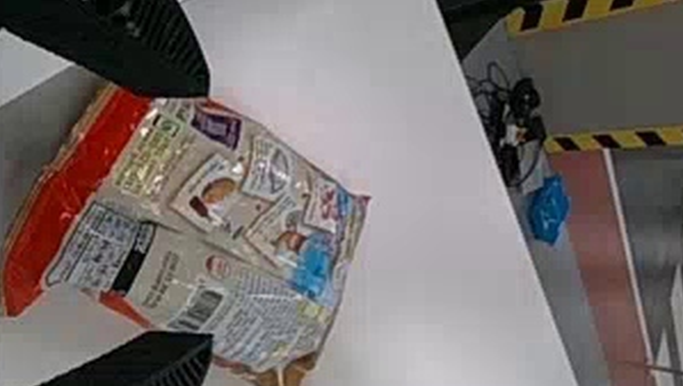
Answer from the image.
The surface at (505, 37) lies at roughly 216.7 cm from the camera.
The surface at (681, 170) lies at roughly 532.7 cm from the camera.
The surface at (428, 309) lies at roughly 52.0 cm from the camera.
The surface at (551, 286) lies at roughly 255.2 cm from the camera.
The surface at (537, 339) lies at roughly 71.6 cm from the camera.
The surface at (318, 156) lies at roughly 40.4 cm from the camera.
